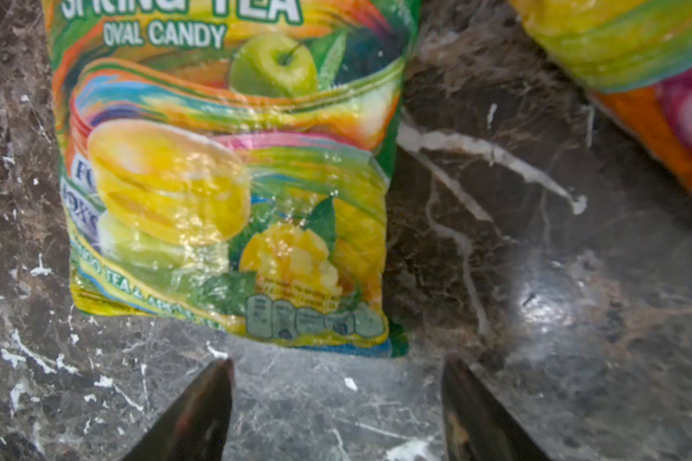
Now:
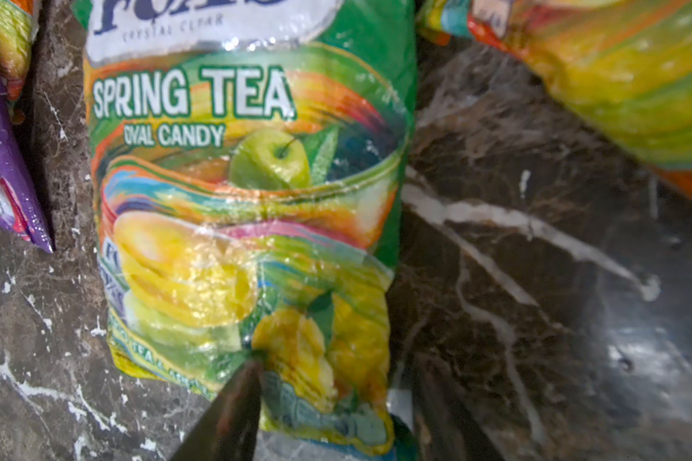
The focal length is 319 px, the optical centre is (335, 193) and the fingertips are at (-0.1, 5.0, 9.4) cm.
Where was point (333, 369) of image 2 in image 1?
[338, 269]
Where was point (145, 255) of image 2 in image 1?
[127, 169]
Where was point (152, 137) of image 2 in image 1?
[140, 35]
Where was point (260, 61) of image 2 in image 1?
out of view
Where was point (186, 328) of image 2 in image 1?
[171, 247]
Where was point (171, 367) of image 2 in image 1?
[151, 293]
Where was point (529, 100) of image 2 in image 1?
[502, 40]
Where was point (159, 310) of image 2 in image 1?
[141, 230]
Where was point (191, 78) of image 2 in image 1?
out of view
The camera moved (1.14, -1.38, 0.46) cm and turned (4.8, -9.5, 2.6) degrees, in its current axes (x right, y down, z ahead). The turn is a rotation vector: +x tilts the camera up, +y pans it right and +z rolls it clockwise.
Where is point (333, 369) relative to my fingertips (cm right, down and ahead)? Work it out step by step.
Same point in image 1: (338, 269)
Lens distortion: small, but non-square pixels can throw off triangulation
Depth by eye ≈ 8.1 cm
Right of the camera ≈ 0.0 cm
Down from the camera ≈ 4.2 cm
Offset = (right, down, depth) − fingertips = (0.0, 4.2, 8.1) − (-0.1, 5.0, 9.4) = (0.1, -0.8, -1.3) cm
Between the fingers? maybe
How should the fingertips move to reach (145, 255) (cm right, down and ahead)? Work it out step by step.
Same point in image 1: (127, 169)
Lens distortion: small, but non-square pixels can throw off triangulation
Depth by eye ≈ 9.2 cm
Right of the camera = (x − centre x) × depth ÷ focal length = (145 − 335) × 9.2 ÷ 319 = -5.5 cm
Down from the camera = (y − centre y) × depth ÷ focal length = (255 − 193) × 9.2 ÷ 319 = 1.8 cm
Offset = (right, down, depth) − fingertips = (-5.5, 1.8, 9.2) − (-0.1, 5.0, 9.4) = (-5.4, -3.2, -0.2) cm
Between the fingers? no
